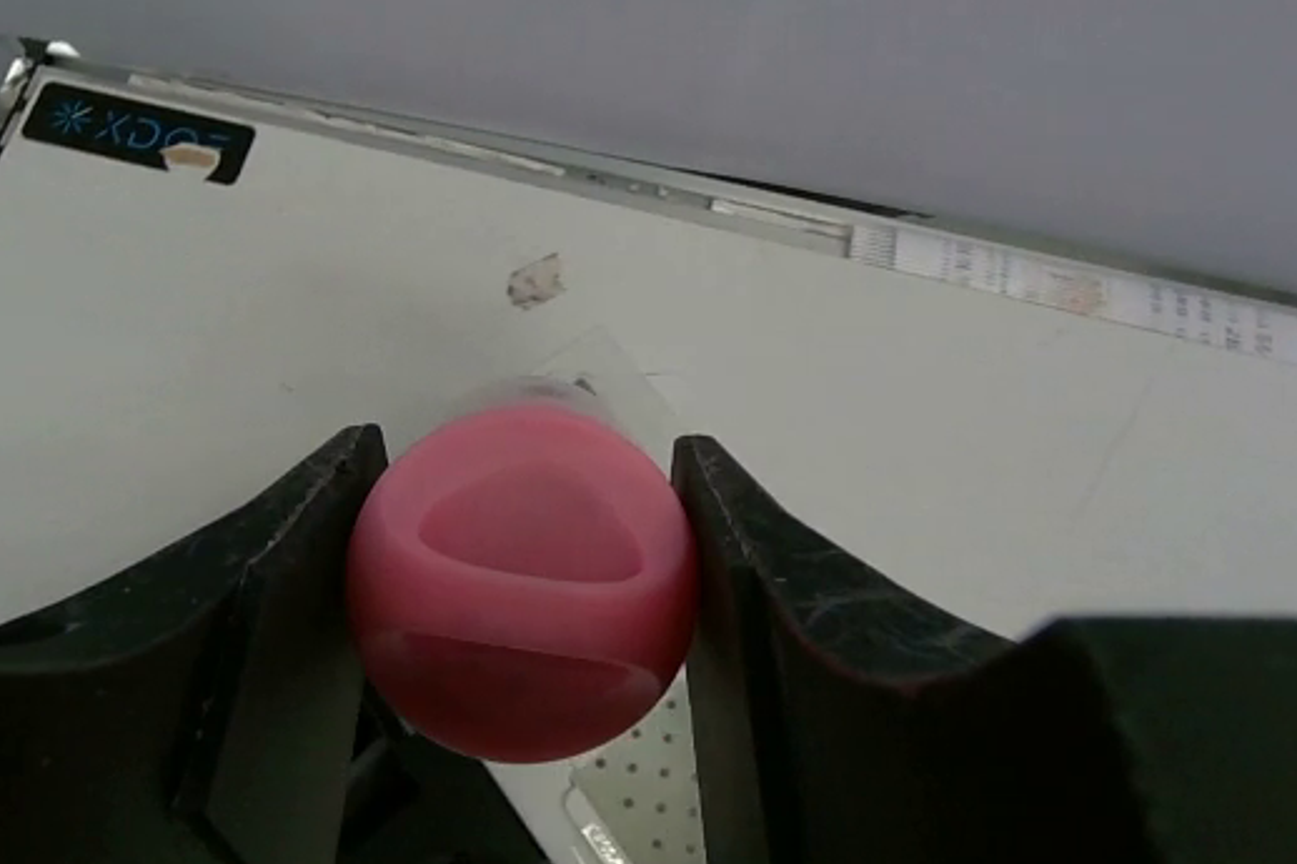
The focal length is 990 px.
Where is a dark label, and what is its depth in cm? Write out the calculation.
Pixel: (81, 121)
Endpoints: (33, 108), (247, 157)
Span in the image = √((247 − 33)² + (157 − 108)²) = 220 px
Actual span ≈ 11.2 cm
Distance = focal length × actual span / span in the image = 990 × 11.2 / 220 = 50.4 cm
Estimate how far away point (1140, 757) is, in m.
0.033
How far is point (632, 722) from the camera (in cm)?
11.7
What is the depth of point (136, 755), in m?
0.063
